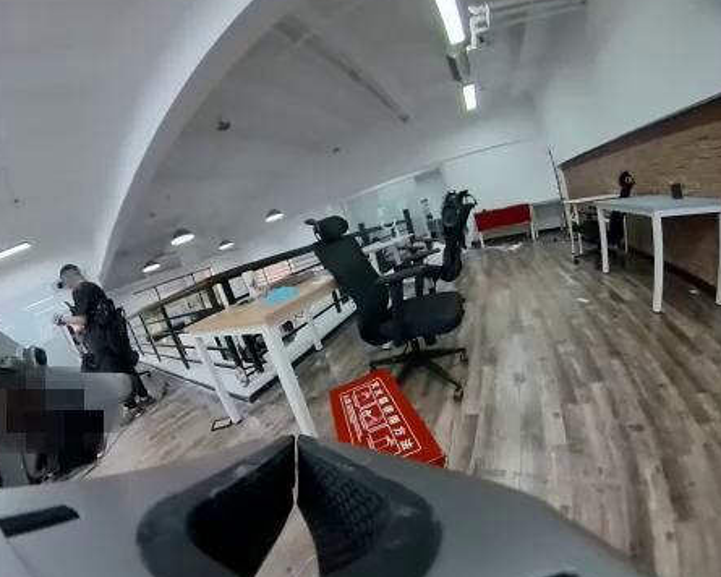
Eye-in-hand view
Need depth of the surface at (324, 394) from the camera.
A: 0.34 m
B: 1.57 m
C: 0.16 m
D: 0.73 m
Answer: B: 1.57 m
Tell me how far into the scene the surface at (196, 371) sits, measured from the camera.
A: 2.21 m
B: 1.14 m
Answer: A: 2.21 m
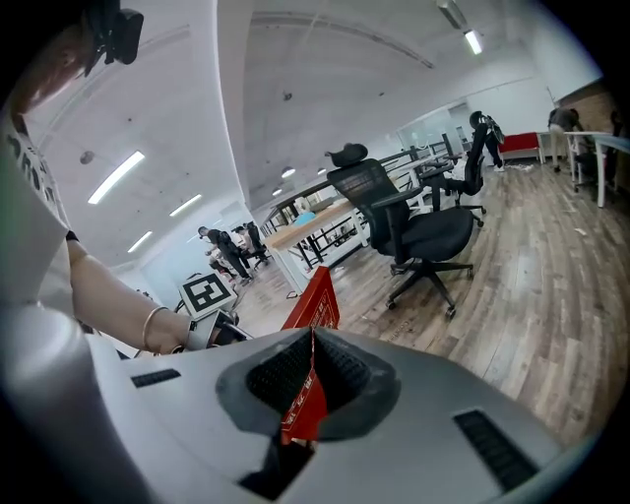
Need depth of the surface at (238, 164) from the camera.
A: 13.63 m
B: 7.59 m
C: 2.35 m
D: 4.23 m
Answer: C: 2.35 m
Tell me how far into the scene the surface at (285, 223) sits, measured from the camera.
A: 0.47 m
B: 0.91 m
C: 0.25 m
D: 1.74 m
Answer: D: 1.74 m
